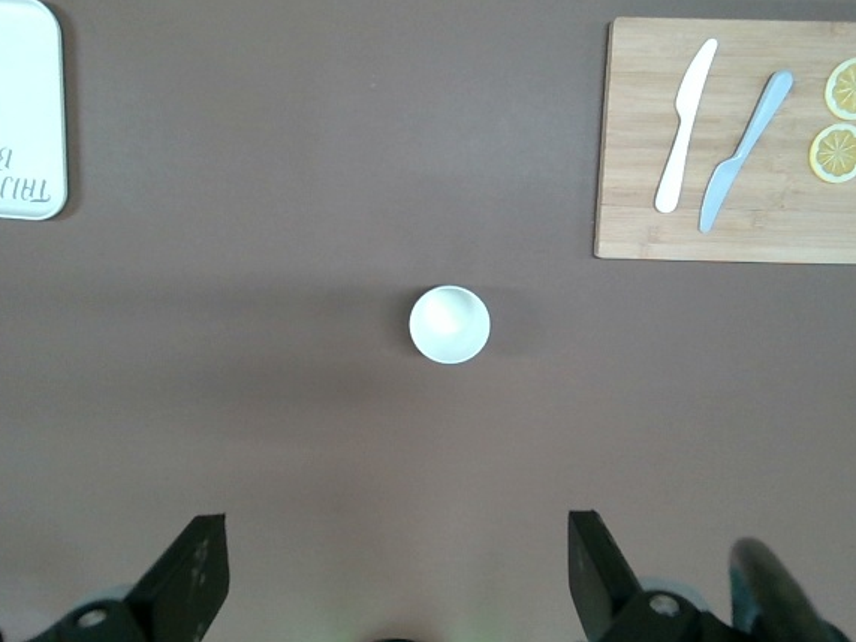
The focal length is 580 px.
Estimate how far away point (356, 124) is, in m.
0.600
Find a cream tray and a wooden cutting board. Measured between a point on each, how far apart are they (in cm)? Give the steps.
Cream tray: pixel (8, 99), depth ≈ 58.7 cm
Wooden cutting board: pixel (754, 145), depth ≈ 59.3 cm
Gap in the image plane ≈ 76.9 cm
Depth gap = 59.3 - 58.7 = 0.6 cm
Distance = sqrt(gap in the image plane^2 + depth gap^2) = sqrt(76.9^2 + 0.6^2) = 76.9 cm
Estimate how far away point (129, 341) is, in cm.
64.2
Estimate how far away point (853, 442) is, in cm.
66.4
